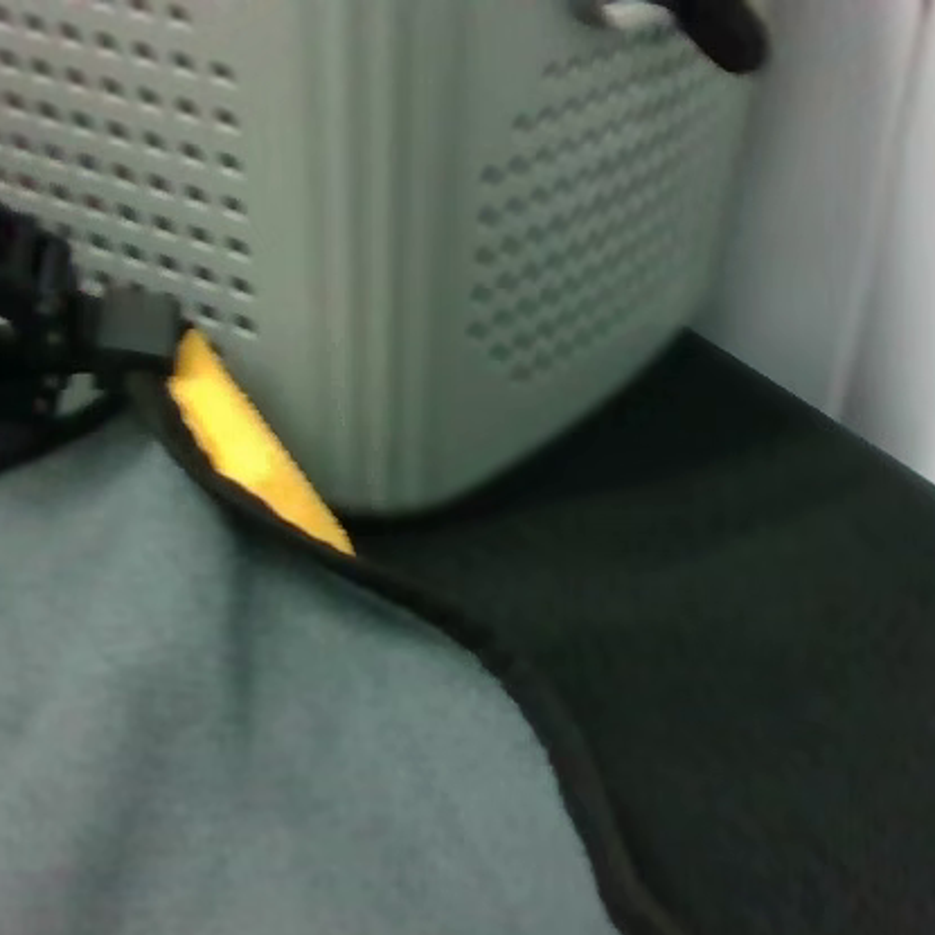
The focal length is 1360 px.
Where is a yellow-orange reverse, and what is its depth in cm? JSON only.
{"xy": [246, 451], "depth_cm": 32.9}
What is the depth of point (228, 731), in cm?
29.0
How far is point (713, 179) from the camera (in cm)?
43.9
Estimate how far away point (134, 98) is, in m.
0.309
